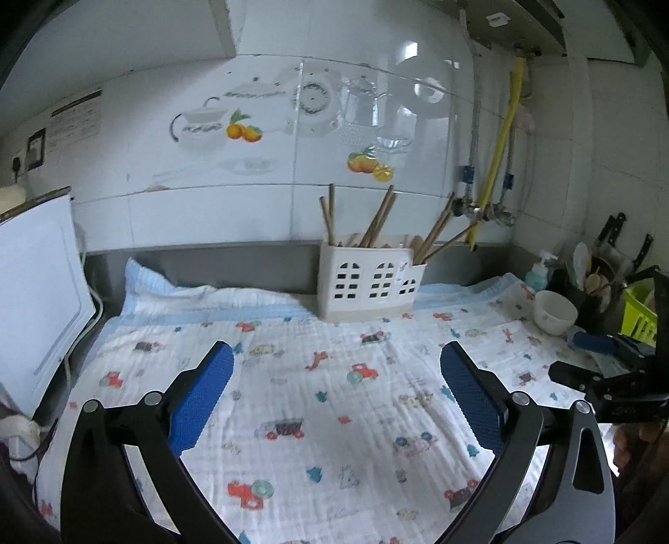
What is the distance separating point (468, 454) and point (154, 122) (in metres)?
0.68

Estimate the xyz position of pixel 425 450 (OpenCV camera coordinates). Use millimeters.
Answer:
(100, 202, 226)

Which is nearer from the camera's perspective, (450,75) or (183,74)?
(183,74)

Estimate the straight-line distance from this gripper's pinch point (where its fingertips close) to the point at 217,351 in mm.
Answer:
61

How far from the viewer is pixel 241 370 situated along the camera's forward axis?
317 mm

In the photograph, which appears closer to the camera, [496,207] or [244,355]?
[244,355]

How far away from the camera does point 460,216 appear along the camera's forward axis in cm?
57.6

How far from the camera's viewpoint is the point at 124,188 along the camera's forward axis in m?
0.34

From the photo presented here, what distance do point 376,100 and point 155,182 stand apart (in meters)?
0.44

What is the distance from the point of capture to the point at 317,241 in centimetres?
49.9

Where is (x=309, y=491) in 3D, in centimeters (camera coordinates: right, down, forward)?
(-2.7, 21.2, 18.0)

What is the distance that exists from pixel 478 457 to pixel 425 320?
0.963 ft

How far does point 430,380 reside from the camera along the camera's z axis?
326 mm

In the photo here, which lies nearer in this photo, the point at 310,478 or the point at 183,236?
the point at 310,478

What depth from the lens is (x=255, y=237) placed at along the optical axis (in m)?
0.46

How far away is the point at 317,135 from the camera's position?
41.8 centimetres

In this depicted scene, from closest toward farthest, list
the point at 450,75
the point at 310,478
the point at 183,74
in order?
the point at 310,478
the point at 183,74
the point at 450,75

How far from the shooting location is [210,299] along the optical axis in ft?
1.40

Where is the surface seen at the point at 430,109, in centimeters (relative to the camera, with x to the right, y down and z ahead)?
(20.0, -34.5, 44.5)

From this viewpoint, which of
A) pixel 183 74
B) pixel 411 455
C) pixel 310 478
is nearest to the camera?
pixel 310 478

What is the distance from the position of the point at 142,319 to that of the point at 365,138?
0.54 metres

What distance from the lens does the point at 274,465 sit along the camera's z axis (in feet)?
0.66

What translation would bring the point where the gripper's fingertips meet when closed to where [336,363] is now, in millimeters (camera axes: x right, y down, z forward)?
(0, 98, 223)

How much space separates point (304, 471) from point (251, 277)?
14.00 inches

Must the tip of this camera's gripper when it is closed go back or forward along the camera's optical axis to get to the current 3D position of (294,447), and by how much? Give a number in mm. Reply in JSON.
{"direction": "forward", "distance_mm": 96}

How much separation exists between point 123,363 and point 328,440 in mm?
318

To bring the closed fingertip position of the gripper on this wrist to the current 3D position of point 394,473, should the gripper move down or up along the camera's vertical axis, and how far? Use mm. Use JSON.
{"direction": "down", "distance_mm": 175}
